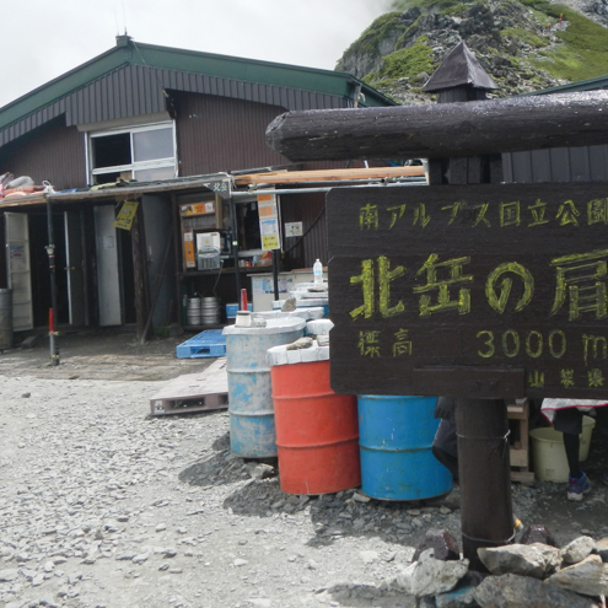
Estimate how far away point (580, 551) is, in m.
3.135
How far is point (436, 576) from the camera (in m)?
3.064
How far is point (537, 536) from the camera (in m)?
3.344
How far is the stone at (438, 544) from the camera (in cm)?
329.7
